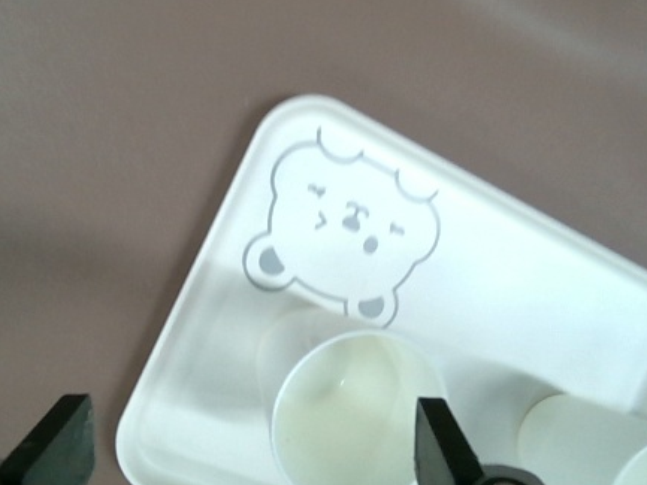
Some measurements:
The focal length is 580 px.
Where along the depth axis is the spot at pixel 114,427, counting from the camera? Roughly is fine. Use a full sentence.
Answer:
The z-distance from the camera to the spot at pixel 114,427 is 29 centimeters.
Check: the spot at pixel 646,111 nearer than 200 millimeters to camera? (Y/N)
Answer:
N
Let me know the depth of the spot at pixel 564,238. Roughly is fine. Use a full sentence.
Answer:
The camera is separated from the spot at pixel 564,238 by 35 centimeters.
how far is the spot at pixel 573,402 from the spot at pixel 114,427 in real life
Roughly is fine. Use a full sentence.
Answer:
The real-world distance between the spot at pixel 114,427 and the spot at pixel 573,402 is approximately 25 centimeters.
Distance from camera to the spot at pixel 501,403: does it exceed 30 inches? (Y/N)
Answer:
N
